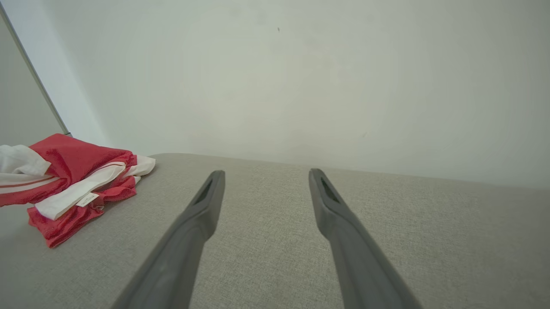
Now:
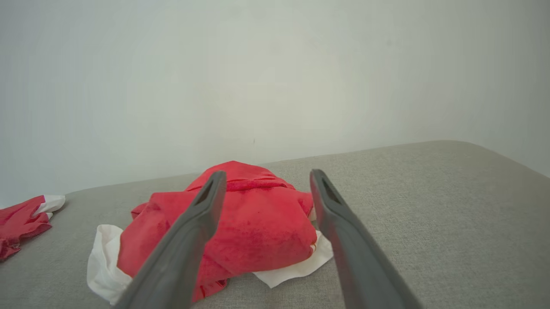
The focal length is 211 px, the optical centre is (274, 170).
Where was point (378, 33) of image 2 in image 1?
out of view
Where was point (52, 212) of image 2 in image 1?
[141, 176]
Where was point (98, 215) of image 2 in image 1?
[182, 196]
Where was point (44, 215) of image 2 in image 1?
[132, 179]
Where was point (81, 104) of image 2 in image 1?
[184, 64]
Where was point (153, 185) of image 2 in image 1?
[242, 169]
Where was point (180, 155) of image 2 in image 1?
[272, 134]
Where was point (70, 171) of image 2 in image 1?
[166, 130]
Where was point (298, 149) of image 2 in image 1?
[428, 156]
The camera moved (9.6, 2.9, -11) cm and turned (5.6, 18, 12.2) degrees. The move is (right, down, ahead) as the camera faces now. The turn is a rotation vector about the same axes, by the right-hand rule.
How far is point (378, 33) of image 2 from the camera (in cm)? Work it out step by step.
In image 1: out of view, so can't triangulate
Estimated depth ≈ 50.1 cm
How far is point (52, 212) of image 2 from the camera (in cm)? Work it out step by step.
In image 1: (141, 176)
Lens distortion: too large to triangulate
Estimated depth ≈ 43.8 cm
